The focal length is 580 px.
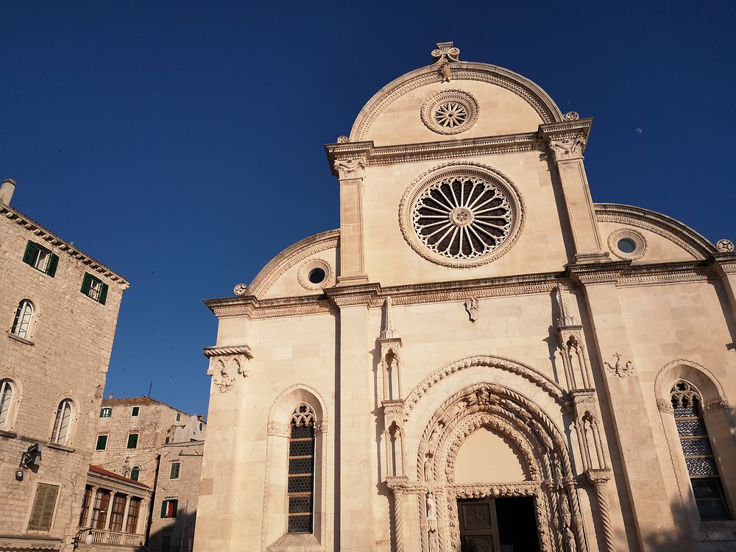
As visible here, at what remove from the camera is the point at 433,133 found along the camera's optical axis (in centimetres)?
1819

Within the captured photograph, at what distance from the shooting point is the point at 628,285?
14.9 metres

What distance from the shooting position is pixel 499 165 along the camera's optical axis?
17203mm

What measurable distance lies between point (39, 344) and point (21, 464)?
11.8ft

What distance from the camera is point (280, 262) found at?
55.6 feet

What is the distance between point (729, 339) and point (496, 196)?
6.95 metres

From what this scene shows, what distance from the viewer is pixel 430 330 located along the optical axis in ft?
49.4

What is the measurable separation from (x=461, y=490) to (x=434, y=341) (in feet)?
11.9

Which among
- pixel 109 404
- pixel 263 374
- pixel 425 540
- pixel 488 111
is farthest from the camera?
pixel 109 404

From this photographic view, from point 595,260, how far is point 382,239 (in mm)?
5757

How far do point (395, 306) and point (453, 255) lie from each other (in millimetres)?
2364

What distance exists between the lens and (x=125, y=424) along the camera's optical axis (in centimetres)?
3628

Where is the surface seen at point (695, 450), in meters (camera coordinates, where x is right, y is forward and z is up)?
(7.56, 13.34, -4.03)

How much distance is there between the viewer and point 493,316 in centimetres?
1498

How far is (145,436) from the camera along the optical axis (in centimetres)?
3559

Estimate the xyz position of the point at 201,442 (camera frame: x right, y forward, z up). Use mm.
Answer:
(-9674, 33562, -9674)

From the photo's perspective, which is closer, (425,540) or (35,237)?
(425,540)

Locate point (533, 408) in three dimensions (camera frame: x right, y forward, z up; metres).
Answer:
(3.93, 13.76, -3.16)

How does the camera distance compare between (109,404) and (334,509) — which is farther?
(109,404)

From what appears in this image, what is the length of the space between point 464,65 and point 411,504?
13.6 metres

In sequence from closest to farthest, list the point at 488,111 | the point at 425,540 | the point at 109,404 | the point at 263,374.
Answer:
the point at 425,540, the point at 263,374, the point at 488,111, the point at 109,404

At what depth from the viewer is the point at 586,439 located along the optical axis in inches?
516

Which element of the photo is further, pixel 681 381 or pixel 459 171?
pixel 459 171
